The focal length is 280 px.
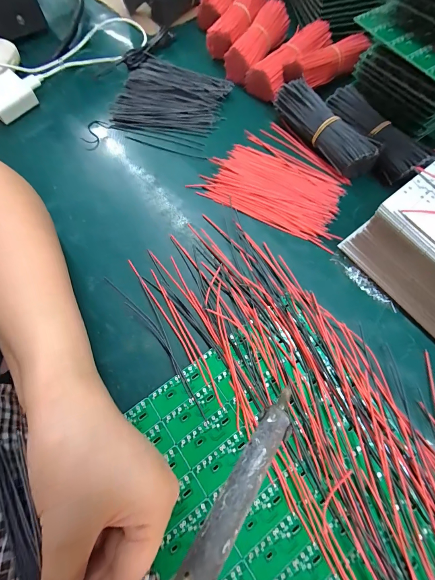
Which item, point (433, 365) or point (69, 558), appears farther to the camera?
point (433, 365)

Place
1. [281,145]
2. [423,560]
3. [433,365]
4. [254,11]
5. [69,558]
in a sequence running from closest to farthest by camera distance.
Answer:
[69,558]
[423,560]
[433,365]
[281,145]
[254,11]

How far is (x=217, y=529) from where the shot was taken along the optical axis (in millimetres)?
102

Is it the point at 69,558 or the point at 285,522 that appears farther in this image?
the point at 285,522

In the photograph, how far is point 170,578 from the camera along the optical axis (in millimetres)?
183

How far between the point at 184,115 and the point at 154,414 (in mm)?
320

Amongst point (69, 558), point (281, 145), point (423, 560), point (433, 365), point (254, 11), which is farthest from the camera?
point (254, 11)

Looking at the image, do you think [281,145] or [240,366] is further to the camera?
[281,145]

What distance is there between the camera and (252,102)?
33.3 cm

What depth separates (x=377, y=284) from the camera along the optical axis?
0.250 metres

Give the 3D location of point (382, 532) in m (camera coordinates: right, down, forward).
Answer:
(0.111, 0.162, 0.189)

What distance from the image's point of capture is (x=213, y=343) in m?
0.233

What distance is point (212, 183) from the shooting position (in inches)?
11.36

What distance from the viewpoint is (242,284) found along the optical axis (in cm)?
24.1

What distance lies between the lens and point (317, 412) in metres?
0.214

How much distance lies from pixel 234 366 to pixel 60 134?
1.082ft

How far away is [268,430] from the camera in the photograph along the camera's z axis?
0.122 metres

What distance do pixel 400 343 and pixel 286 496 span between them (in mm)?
151

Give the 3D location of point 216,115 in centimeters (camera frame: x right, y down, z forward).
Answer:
(-0.1, -20.8, 32.3)

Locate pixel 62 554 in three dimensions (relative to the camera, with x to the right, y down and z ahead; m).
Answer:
(-0.072, 0.124, 0.136)

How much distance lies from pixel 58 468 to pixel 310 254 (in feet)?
0.788

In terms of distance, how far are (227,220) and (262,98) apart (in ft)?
0.588

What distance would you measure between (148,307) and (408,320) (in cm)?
22.9
